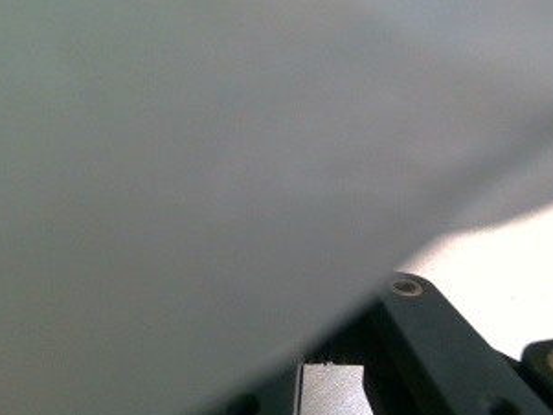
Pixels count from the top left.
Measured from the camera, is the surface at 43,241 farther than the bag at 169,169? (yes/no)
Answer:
No.
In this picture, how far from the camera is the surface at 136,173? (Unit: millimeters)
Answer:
Looks like 134mm.
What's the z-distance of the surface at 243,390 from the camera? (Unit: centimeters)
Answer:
Depth: 5.7cm.
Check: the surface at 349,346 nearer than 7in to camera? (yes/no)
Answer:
Yes.
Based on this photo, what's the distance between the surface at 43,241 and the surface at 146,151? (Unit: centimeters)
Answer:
About 4.4cm.
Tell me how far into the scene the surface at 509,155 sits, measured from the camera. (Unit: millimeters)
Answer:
Close to 163mm.
